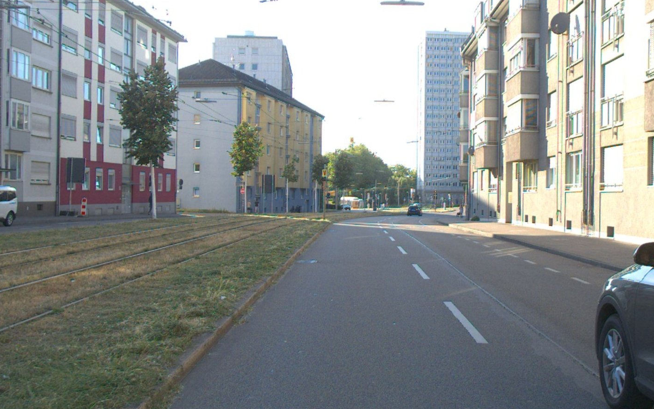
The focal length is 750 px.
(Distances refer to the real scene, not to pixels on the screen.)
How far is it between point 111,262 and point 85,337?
9.46m

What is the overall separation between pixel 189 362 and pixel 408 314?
12.9 feet

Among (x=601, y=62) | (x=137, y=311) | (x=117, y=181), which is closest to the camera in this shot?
(x=137, y=311)

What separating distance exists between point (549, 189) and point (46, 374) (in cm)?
2951

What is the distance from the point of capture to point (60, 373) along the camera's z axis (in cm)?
613

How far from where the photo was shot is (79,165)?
50.4m

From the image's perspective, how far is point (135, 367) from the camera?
6.00 m

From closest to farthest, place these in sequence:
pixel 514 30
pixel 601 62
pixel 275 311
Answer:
pixel 275 311
pixel 601 62
pixel 514 30

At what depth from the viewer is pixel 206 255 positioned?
1819cm

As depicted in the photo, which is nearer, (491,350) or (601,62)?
(491,350)

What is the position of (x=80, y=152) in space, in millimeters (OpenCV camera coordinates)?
(-16886, -3430, 52779)

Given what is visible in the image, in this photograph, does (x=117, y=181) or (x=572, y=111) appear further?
(x=117, y=181)

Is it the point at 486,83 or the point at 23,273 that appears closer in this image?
the point at 23,273

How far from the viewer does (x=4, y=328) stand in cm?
877

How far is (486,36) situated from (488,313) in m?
38.0

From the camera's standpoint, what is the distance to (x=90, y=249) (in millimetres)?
20310

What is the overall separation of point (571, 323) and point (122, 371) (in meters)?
5.46

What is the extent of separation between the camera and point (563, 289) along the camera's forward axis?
41.5ft

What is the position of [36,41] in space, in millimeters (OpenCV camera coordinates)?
(-17616, -9455, 46602)

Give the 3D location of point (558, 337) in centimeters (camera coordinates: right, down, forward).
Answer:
(256, 140, 817)

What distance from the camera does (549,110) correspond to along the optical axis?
33012 mm

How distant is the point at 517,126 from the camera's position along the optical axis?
3552 centimetres

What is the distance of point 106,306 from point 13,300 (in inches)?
63.5
